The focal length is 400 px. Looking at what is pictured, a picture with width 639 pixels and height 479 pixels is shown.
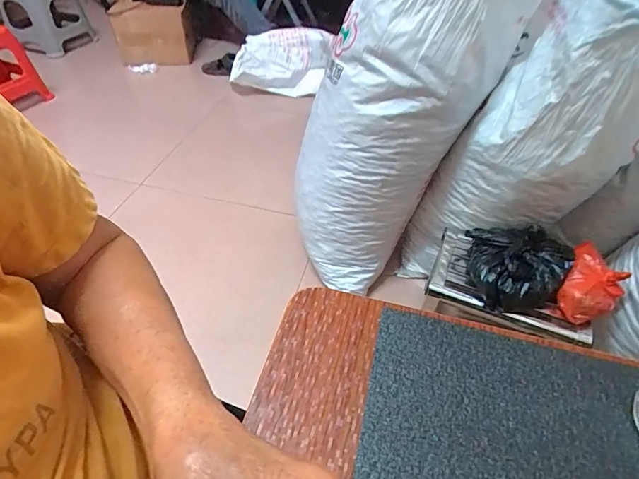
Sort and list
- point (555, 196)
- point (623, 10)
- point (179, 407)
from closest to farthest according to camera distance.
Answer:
point (179, 407) → point (623, 10) → point (555, 196)

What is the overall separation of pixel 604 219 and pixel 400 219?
43.4 centimetres

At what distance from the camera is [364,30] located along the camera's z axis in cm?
74.4

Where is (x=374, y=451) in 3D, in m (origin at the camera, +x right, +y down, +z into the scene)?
(0.034, 0.130, 0.245)

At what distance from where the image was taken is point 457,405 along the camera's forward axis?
26.7 centimetres

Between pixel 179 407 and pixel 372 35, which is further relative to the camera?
pixel 372 35

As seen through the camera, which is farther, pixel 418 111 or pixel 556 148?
pixel 418 111

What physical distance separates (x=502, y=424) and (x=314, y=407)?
12.3 cm

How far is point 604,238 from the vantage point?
90.2cm

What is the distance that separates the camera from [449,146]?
0.822m

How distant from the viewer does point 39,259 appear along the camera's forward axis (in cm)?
25.7

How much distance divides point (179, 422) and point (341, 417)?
0.402 ft

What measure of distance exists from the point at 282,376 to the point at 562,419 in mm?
189

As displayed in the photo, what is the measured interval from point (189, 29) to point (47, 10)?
2.251ft

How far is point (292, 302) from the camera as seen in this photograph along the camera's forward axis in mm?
332

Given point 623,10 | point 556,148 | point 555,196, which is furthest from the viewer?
point 555,196

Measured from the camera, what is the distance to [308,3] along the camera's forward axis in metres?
2.144

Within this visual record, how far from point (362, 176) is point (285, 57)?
4.002ft

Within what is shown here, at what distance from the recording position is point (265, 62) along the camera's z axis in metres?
1.746

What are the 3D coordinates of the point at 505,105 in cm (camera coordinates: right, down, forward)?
(34.2, -24.6, 73.8)

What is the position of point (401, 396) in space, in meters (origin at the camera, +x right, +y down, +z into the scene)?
(0.055, 0.105, 0.269)

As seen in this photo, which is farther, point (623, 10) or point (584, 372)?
point (623, 10)

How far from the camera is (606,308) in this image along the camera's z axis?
71.5 centimetres
